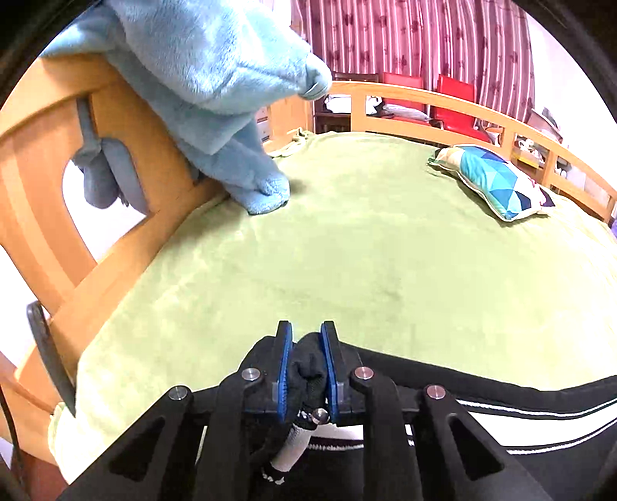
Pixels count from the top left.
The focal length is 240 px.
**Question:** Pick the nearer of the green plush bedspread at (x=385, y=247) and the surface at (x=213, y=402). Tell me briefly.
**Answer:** Should be the surface at (x=213, y=402).

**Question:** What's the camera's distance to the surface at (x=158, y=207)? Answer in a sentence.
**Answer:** I'd estimate 0.35 meters.

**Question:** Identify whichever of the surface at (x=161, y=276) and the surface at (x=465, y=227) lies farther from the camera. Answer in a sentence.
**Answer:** That would be the surface at (x=465, y=227).

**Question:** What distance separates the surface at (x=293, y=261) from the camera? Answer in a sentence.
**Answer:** I'd estimate 0.33 meters.

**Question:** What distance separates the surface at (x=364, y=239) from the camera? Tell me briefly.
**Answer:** 0.36 meters or so.

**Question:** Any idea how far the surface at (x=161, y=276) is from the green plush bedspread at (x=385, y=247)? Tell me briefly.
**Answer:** 0.34 meters

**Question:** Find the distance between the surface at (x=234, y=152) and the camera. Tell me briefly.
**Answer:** About 0.38 meters from the camera.

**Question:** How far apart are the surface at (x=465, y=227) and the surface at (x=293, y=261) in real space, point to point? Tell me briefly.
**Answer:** Just about 0.34 meters.

